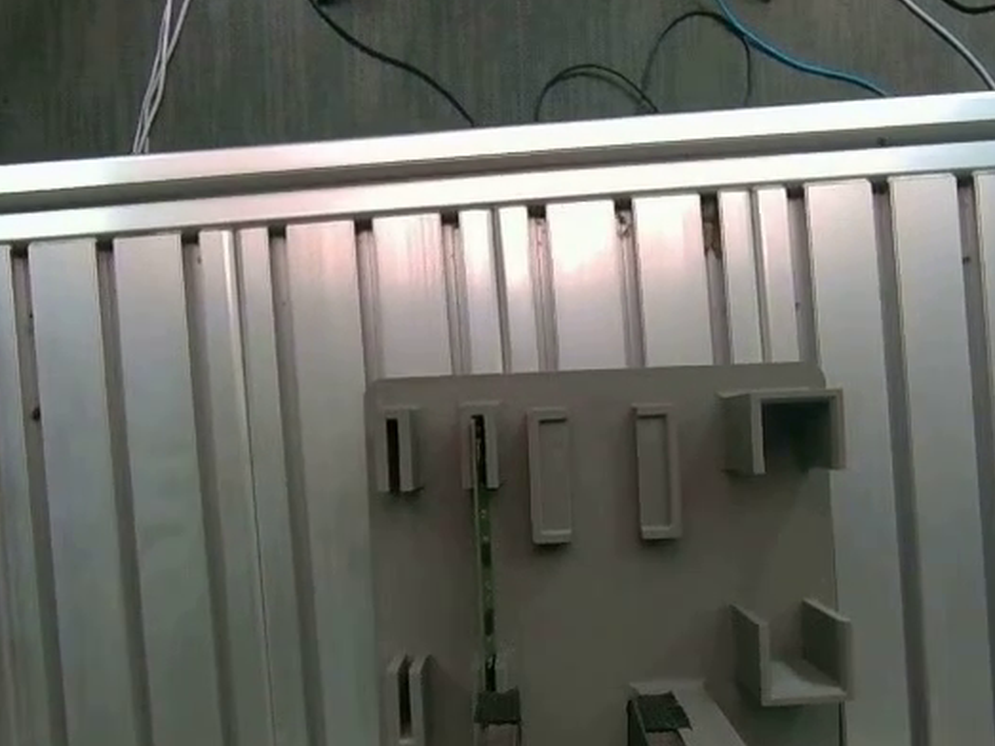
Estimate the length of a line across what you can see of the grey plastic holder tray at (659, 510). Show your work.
True size: about 20.4 cm
Opposite edges: (377, 619), (833, 601)
Size in the image = sqrt((833 - 377)^2 + (619 - 601)^2) = 456 px
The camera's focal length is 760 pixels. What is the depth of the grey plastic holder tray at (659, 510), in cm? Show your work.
Depth = focal length * true size / size in the image = 760 * 20.4 / 456 = 34.0 cm
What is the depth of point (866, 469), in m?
0.34
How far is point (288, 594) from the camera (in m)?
0.34
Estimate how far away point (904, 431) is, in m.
0.34
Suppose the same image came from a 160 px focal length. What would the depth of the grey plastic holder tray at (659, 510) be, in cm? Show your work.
Depth = focal length * true size / size in the image = 160 * 20.4 / 456 = 7.2 cm
